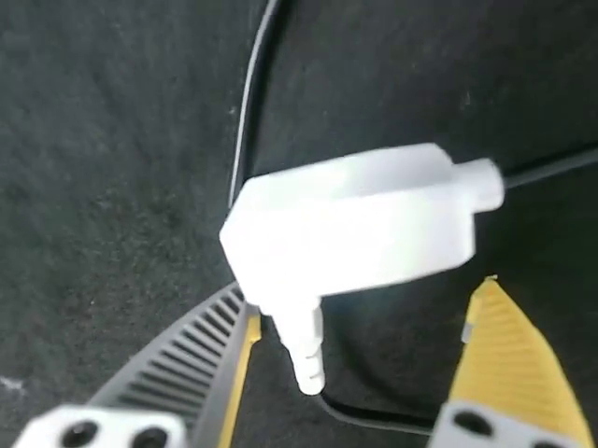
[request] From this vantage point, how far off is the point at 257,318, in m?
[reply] The depth is 0.115 m.
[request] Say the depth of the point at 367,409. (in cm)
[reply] Roughly 15.1 cm.
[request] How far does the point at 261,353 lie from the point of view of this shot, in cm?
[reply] Approximately 13.9 cm.
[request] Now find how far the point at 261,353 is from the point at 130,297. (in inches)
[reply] I get 1.8 in.
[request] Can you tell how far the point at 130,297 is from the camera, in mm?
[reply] The depth is 128 mm.
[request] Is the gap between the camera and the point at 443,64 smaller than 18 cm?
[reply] Yes.
